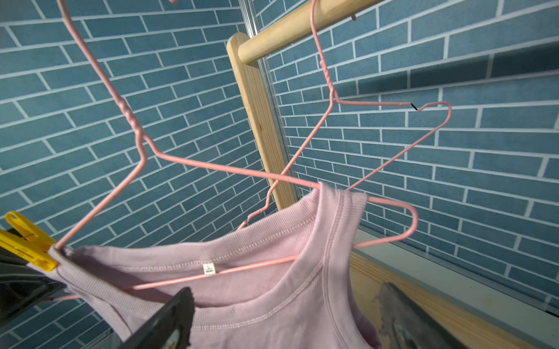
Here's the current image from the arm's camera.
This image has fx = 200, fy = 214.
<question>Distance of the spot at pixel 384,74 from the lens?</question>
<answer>around 46.1 centimeters</answer>
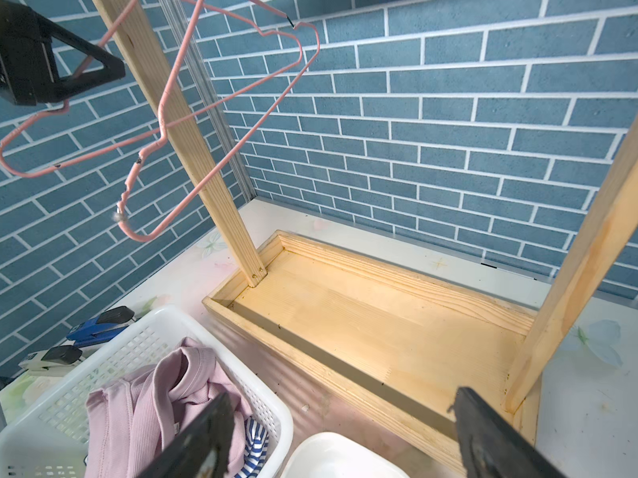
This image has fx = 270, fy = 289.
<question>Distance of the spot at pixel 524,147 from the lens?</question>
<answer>around 41.6 centimeters</answer>
